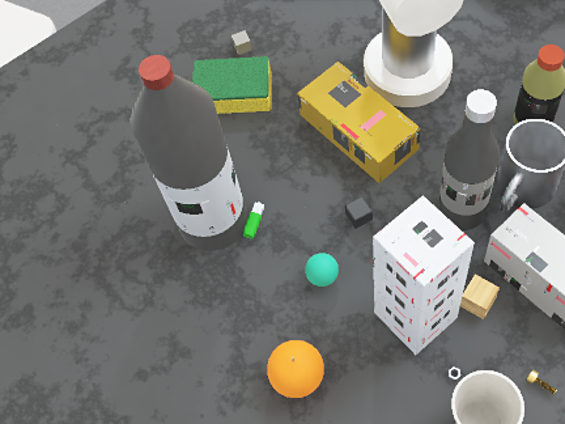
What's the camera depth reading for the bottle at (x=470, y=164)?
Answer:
~87.9 centimeters
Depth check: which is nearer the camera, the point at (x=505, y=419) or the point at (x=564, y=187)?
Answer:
the point at (x=505, y=419)
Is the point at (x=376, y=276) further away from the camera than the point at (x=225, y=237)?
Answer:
no
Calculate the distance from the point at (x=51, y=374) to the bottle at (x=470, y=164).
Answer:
~53.8 centimeters
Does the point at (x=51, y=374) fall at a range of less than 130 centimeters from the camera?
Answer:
yes
